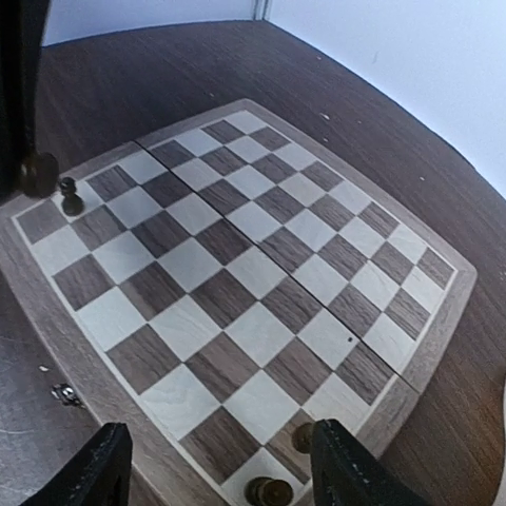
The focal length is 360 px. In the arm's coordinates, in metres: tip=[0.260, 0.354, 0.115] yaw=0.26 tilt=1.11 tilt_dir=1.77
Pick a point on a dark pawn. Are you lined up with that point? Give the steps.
Dark pawn: pixel (74, 206)
Where the gripper would land if it went straight down: (203, 465)
Error right in the picture ≈ -0.093 m
Error up in the picture ≈ 0.154 m
Picture right, in the arm's axes = (cos(yaw), sin(yaw)) = (cos(0.26), sin(0.26)) = (0.966, 0.257)
Picture up, in the arm's axes = (-sin(yaw), cos(yaw)) = (-0.257, 0.966)
Move = error right · picture right + error up · picture up = -0.093 · (0.966, 0.257) + 0.154 · (-0.257, 0.966) = (-0.129, 0.125) m
New position = tip + move = (0.260, 0.354) + (-0.129, 0.125) = (0.131, 0.479) m
Distance to move = √((-0.129)² + 0.125²) = 0.180 m
Lined up (within 0.02 m)? 0.180 ≥ 0.02, so no
